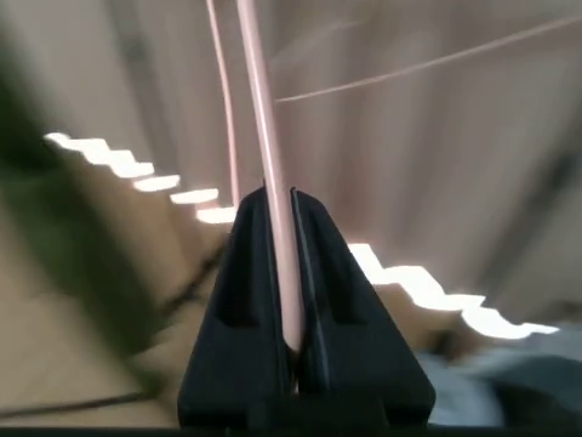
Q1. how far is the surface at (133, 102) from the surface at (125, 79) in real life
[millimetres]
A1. That's roughly 80mm.

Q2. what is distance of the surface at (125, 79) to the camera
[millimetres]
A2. It's roughly 1117mm from the lens.

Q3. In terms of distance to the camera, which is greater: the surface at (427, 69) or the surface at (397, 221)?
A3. The surface at (397, 221) is further away.

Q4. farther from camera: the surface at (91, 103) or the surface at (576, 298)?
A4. The surface at (91, 103), by depth.

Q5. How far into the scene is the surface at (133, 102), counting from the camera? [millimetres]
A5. 1180mm or so.

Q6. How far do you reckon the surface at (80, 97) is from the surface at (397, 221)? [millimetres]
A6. Around 1105mm.

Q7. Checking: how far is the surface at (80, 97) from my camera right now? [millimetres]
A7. It's about 1278mm away.

